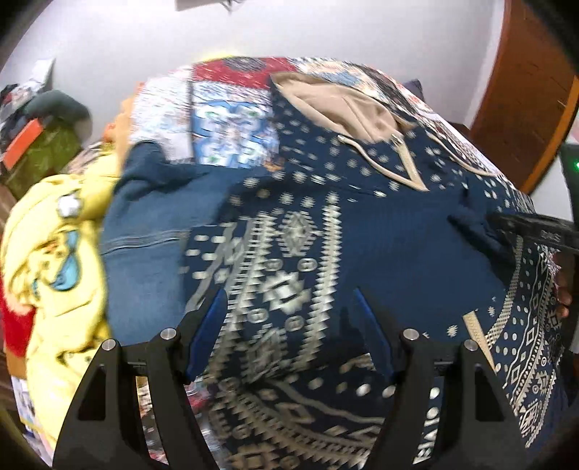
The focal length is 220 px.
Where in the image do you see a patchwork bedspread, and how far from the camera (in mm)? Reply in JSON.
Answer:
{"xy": [232, 123], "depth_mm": 316}

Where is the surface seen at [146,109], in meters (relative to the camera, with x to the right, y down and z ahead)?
(-0.229, -0.196, 0.255)

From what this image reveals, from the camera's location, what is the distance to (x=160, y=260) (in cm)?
19.5

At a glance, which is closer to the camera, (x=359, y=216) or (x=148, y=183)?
(x=359, y=216)

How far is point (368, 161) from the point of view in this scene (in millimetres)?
238

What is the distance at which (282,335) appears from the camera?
0.495 feet

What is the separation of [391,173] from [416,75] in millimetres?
1568

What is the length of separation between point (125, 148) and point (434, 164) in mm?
417

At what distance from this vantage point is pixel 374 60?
993 millimetres

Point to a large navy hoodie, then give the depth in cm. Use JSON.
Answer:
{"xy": [380, 231], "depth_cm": 18.7}

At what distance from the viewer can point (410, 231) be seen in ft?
0.60

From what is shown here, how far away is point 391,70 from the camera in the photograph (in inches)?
41.55

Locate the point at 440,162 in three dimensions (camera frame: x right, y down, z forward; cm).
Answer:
(19.2, -9.2, 22.6)

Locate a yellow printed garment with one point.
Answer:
(62,260)

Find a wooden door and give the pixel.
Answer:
[525,90]

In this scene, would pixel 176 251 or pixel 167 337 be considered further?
pixel 176 251

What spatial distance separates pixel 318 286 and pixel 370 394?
9.3 centimetres

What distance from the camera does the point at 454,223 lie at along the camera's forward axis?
7.32 inches

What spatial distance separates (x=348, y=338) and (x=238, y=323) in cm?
8.2

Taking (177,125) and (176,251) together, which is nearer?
(176,251)

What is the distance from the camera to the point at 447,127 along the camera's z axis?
416 mm
